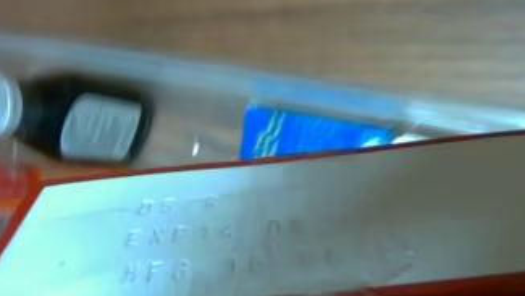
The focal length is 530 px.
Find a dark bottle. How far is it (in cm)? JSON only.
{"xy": [78, 117], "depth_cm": 29.3}
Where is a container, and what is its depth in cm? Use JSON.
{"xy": [207, 94], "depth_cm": 33.7}
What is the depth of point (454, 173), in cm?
6.2
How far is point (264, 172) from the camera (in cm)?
6.5
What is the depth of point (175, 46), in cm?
34.4
